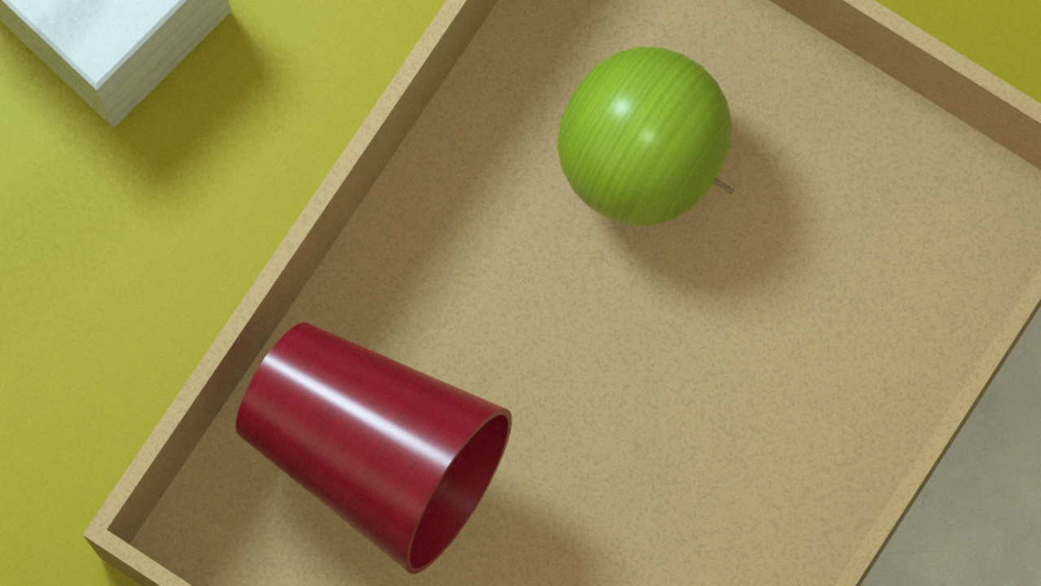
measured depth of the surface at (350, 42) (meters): 2.07
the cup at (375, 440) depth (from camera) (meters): 1.93
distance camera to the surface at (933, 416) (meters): 2.03
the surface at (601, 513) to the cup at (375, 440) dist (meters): 0.14
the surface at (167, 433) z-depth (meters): 1.96
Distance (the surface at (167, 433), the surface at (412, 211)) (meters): 0.17
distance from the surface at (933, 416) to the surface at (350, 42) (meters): 0.33
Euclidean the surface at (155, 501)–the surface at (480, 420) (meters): 0.18
